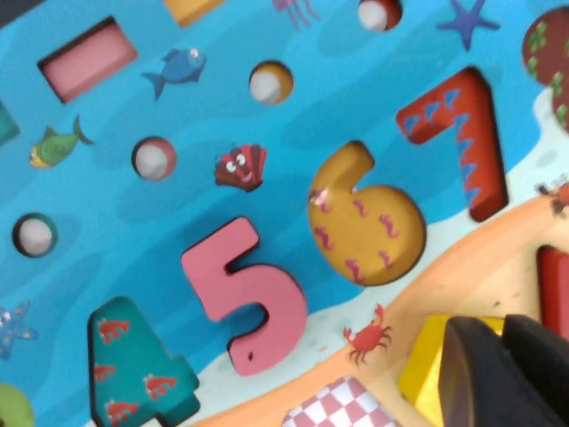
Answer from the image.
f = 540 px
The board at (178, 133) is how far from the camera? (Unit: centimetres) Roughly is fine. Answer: about 16 cm
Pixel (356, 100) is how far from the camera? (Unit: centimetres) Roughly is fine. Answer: about 16 cm
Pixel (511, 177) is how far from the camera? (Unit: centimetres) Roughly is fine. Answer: about 16 cm
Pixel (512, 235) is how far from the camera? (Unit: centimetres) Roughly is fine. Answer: about 16 cm
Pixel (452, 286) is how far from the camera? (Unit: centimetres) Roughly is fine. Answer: about 16 cm
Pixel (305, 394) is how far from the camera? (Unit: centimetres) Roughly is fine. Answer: about 16 cm
